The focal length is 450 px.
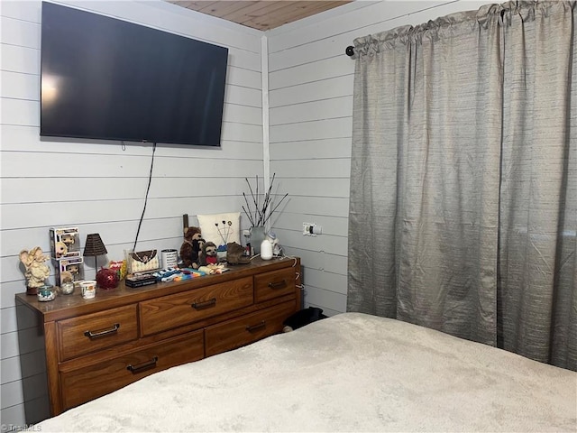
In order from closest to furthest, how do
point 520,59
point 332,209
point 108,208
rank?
point 520,59 < point 108,208 < point 332,209

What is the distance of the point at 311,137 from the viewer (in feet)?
10.8

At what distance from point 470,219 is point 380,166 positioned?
0.63 meters

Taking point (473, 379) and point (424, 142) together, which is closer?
point (473, 379)

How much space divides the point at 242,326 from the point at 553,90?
6.94 feet

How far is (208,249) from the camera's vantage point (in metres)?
2.89

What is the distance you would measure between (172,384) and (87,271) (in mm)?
1406

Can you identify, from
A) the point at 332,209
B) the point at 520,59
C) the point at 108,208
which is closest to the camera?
the point at 520,59

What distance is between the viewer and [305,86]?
330 centimetres

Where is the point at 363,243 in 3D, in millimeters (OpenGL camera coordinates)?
(484, -171, -2898)

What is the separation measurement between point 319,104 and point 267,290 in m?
1.36

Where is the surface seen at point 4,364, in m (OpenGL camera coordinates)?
(-1.49, -0.78, -2.37)

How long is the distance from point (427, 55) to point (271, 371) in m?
1.91

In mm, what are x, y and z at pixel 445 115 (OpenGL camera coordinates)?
(858, 548, -2457)

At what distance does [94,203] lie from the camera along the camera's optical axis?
104 inches

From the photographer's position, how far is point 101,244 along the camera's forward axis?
2.53m

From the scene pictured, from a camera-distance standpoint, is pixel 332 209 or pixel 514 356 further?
pixel 332 209

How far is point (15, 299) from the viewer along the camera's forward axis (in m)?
2.32

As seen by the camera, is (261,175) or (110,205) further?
(261,175)

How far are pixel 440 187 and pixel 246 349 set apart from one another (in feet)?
4.69

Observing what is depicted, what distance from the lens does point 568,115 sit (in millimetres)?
2086

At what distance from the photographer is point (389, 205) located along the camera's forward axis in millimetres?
2730

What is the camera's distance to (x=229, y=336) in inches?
109
